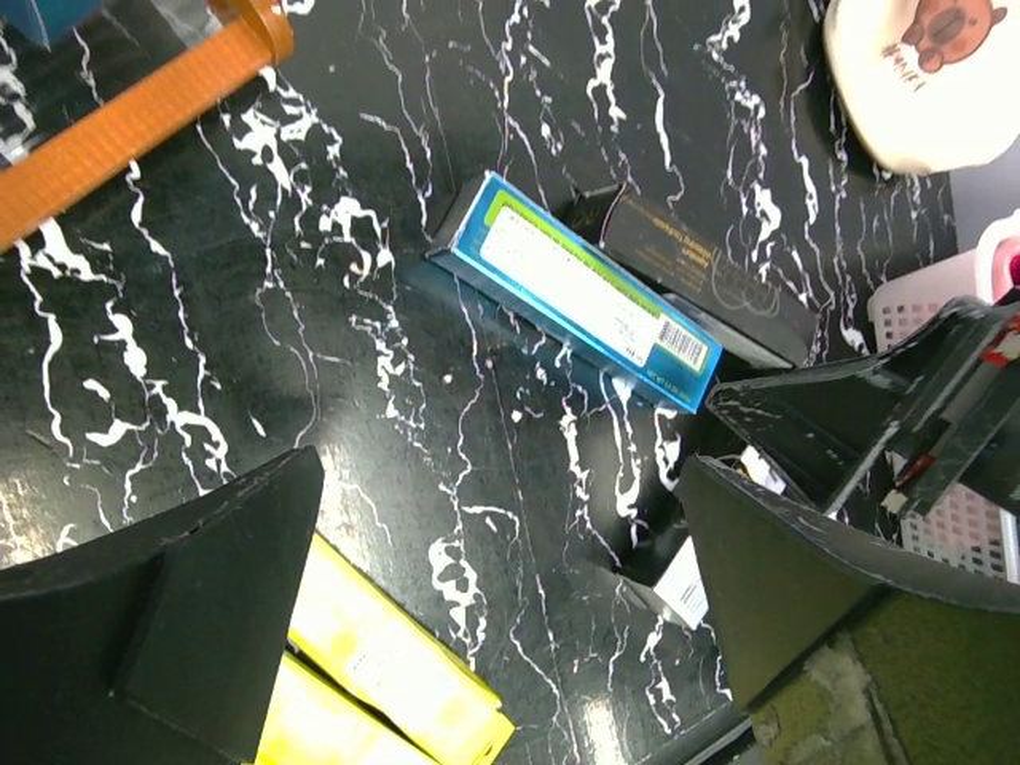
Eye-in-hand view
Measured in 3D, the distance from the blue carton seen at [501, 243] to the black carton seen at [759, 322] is 18 cm.
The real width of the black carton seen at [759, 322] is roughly 4 cm.
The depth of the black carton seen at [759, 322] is 39 cm.
